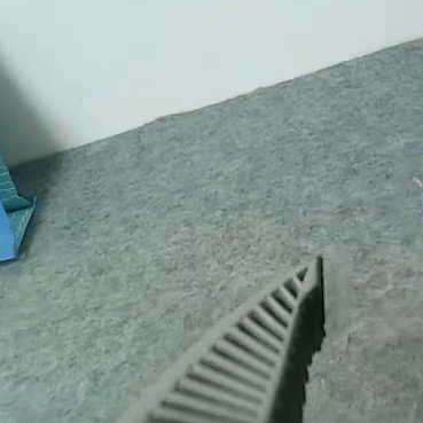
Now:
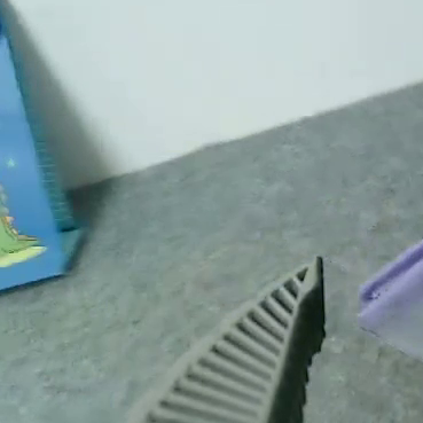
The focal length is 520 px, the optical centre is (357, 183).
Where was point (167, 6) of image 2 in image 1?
out of view
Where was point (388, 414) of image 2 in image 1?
[350, 396]
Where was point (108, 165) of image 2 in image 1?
[54, 140]
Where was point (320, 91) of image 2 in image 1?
[278, 58]
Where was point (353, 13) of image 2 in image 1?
out of view
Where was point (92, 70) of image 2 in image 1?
[32, 36]
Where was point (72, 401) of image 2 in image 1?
[34, 391]
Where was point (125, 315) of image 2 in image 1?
[83, 301]
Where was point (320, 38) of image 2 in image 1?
[278, 3]
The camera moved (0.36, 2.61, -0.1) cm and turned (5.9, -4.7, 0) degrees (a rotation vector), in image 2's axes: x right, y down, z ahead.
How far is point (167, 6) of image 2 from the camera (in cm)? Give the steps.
Match in image 1: out of view, so can't triangulate
Depth by eye ≈ 47.3 cm
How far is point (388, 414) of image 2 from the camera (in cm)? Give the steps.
Match in image 1: (350, 396)
Lens distortion: small
Without the rotation = (350, 396) rotated by (-5.9, 4.7, 0) degrees = (393, 462)
Shift in y = 462 - 414 = 48 px
Pixels from centre = 462 - 183 = 279 px
Depth = (focal length × move down - pixels from centre × move ahead) / shift = (520 × 2.61 - 279 × (-0.1)) / 48 = (1357.2 - (-27.9)) / 48 = 1385.1 / 48 = 28.9 cm
